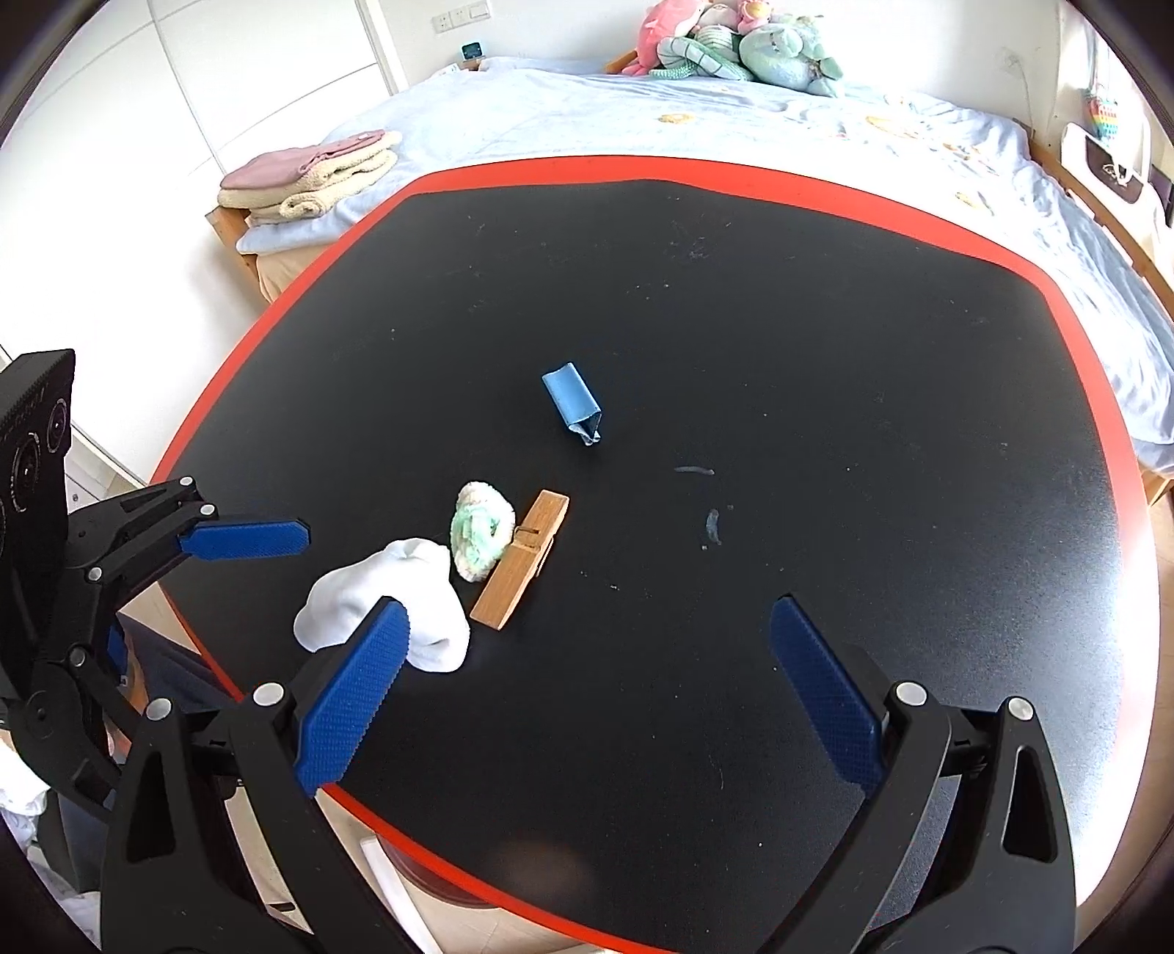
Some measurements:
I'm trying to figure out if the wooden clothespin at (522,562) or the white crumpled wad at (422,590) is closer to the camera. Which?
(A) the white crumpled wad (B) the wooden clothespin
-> A
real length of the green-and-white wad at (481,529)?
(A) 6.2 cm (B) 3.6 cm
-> B
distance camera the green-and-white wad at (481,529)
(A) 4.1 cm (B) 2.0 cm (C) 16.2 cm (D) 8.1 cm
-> C
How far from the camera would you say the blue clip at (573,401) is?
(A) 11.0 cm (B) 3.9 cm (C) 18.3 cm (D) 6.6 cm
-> C
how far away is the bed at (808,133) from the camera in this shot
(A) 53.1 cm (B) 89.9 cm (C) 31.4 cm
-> A
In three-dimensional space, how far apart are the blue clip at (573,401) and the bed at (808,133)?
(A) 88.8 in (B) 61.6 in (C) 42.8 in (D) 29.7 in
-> D
